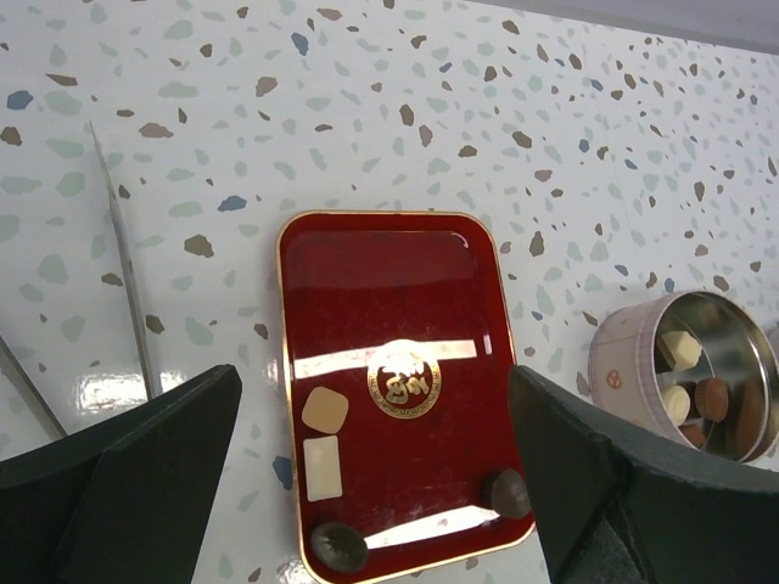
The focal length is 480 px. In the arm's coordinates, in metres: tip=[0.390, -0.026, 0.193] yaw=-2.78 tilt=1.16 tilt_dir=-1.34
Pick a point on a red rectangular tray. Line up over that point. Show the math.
Red rectangular tray: at (391, 292)
Where the gripper would land: (302, 407)
Gap right in the picture ≈ 0.061 m
Gap up in the picture ≈ 0.085 m
Picture right, in the arm's axes = (cos(yaw), sin(yaw)) = (cos(-2.78), sin(-2.78)) = (-0.935, -0.354)
Picture up, in the arm's axes = (-sin(yaw), cos(yaw)) = (0.354, -0.935)
Move = gap right × picture right + gap up × picture up = 0.061 × (-0.935, -0.354) + 0.085 × (0.354, -0.935) = (-0.027, -0.101) m
Goal = tip + move = (0.390, -0.026) + (-0.027, -0.101) = (0.363, -0.127) m
Length of the move = √((-0.027)² + (-0.101)²) = 0.105 m
Already lined up (within 0.02 m)? 0.105 ≥ 0.02, so no
